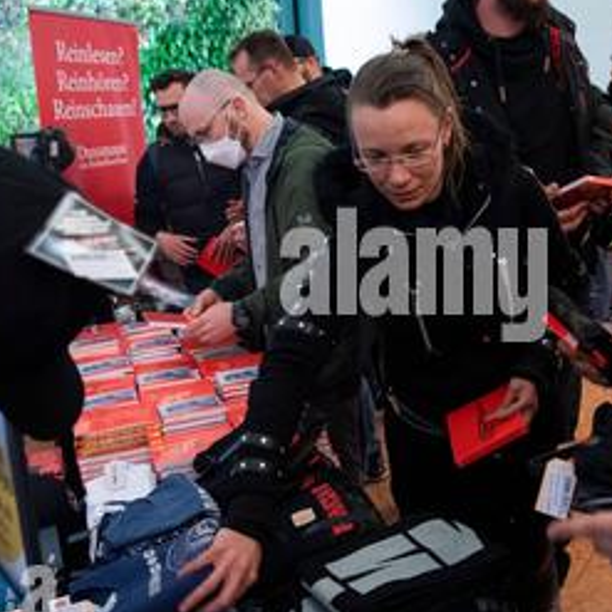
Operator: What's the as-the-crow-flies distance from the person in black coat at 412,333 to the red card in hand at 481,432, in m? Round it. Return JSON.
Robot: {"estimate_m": 0.2}
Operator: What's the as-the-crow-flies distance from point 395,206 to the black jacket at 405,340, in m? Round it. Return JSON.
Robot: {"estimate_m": 0.2}
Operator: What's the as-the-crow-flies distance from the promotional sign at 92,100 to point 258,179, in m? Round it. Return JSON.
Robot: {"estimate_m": 1.8}
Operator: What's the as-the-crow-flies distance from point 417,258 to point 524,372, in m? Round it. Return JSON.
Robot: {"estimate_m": 0.2}
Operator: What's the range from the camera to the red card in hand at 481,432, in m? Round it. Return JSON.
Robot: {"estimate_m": 1.6}
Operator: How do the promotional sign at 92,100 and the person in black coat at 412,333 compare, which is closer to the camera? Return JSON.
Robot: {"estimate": "person in black coat"}
